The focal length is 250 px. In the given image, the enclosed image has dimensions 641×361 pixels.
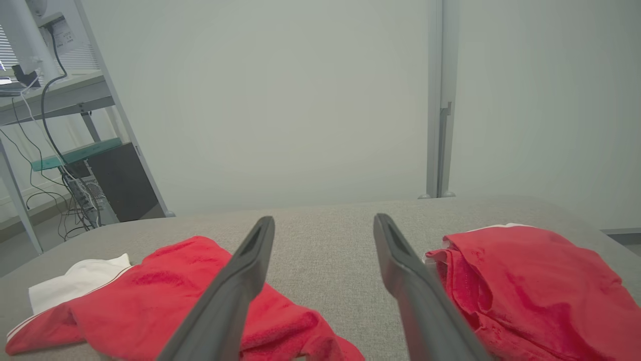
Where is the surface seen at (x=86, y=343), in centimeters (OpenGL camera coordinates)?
(-26.0, -16.0, -26.5)

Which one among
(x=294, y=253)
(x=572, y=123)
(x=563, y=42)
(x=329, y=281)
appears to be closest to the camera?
(x=329, y=281)

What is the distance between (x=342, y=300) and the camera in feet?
0.869

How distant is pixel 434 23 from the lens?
584 millimetres

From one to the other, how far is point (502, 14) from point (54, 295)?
1.008 m

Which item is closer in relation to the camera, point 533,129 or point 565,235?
point 565,235

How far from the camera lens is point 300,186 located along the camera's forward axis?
83.9 cm

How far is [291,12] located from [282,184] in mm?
484

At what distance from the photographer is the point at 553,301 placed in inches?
7.44

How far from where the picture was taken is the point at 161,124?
826 mm

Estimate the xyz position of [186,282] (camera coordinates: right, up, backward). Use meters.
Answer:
(-0.158, -0.096, -0.291)

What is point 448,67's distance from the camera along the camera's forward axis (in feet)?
2.025

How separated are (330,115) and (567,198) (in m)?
0.750

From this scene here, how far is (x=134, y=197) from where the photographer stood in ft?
5.479

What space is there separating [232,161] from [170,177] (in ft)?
0.900

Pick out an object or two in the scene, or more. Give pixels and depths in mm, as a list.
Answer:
- red garment [166, 296]: 277 mm

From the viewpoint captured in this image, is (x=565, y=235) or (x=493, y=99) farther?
(x=493, y=99)

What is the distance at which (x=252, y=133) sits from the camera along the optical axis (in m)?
0.785
